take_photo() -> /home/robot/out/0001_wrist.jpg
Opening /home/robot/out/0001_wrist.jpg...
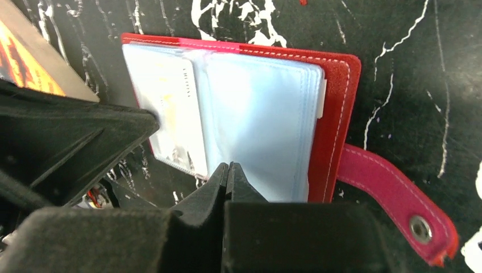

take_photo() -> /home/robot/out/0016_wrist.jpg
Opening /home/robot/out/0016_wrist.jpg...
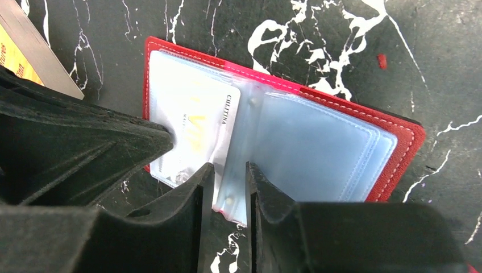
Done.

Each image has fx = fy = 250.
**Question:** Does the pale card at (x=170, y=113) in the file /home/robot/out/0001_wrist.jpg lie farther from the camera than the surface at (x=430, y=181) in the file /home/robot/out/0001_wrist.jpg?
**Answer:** yes

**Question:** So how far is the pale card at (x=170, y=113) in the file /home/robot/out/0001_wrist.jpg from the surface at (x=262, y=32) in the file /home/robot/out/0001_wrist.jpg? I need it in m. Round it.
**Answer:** ~0.08 m

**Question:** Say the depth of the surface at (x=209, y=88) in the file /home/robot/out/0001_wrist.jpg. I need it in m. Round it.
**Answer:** ~0.14 m

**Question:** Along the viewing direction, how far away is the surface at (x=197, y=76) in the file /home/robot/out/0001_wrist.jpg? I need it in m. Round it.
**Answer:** ~0.14 m

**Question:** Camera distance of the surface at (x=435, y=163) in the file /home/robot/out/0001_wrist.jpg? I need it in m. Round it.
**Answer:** ~0.10 m

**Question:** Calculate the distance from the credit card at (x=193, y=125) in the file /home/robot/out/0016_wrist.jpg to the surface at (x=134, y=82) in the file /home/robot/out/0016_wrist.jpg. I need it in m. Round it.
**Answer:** ~0.06 m

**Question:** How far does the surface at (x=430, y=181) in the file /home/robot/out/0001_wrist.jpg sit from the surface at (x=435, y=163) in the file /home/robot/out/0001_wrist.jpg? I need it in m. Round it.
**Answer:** ~0.01 m

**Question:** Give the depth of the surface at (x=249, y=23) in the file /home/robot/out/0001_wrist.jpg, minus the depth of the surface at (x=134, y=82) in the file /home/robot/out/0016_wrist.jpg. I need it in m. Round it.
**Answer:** -0.06 m

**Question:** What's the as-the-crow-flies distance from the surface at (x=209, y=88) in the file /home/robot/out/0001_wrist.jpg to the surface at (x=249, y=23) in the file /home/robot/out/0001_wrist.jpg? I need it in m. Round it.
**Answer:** ~0.04 m

